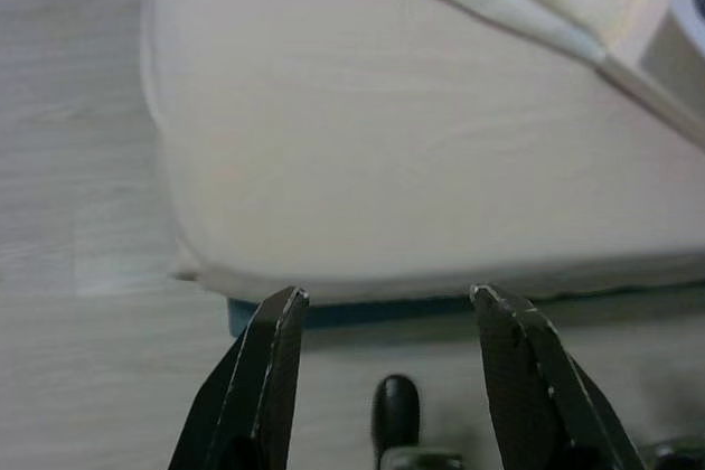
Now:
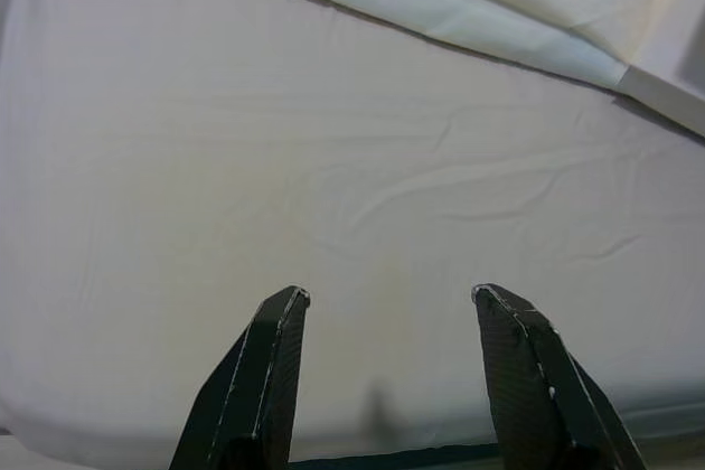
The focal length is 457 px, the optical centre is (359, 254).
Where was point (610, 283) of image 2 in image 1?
[571, 197]
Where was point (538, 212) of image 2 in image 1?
[535, 151]
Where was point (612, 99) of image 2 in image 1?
[593, 72]
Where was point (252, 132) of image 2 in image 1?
[354, 85]
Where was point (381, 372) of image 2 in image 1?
[437, 243]
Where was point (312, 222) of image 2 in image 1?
[396, 151]
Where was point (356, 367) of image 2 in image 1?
[423, 240]
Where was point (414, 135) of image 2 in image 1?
[462, 94]
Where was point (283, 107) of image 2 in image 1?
[374, 67]
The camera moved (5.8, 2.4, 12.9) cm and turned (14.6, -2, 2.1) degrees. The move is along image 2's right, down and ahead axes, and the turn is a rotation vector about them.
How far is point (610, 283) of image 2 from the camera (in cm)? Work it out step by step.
In image 1: (571, 197)
Lens distortion: small
Corrected for the turn = (571, 197) rotated by (-14.6, 2, -2.1) degrees = (590, 306)
Disparity in y = 306 − 283 = 23 px
Pixels from centre = 306 − 254 = 52 px
Depth = (focal length × move down − pixels from centre × move ahead) / disparity = (457 × 2.4 − 52 × 12.9) / 23 = (1096.8 − 670.8) / 23 = 426 / 23 = 18.5 cm
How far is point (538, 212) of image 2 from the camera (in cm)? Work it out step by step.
In image 1: (535, 151)
Lens distortion: small
Corrected for the turn = (535, 151) rotated by (-14.6, 2, -2.1) degrees = (547, 262)
Disparity in y = 262 − 212 = 50 px
Pixels from centre = 262 − 254 = 8 px
Depth = (focal length × move down − pixels from centre × move ahead) / disparity = (457 × 2.4 − 8 × 12.9) / 50 = (1096.8 − 103.2) / 50 = 993.6 / 50 = 19.9 cm
